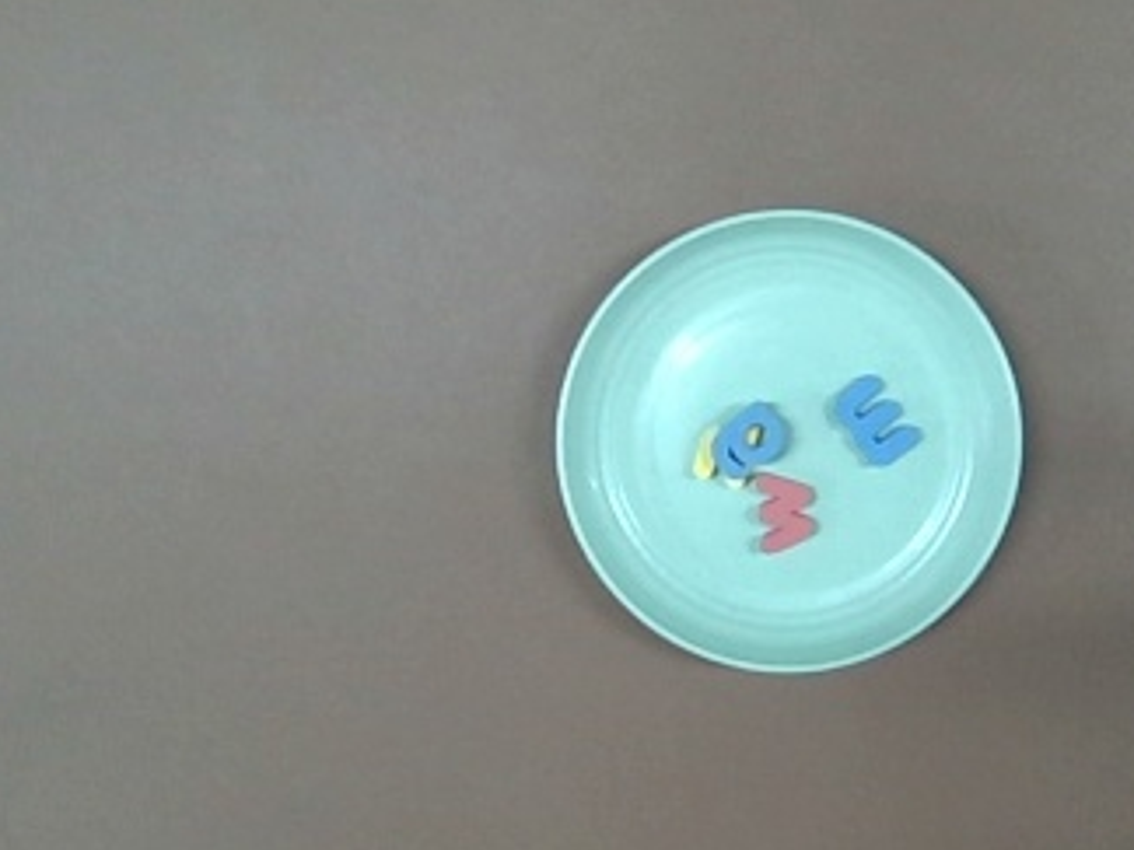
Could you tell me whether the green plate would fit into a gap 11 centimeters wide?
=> No
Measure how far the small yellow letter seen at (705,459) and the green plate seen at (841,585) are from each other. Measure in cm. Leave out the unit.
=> 8
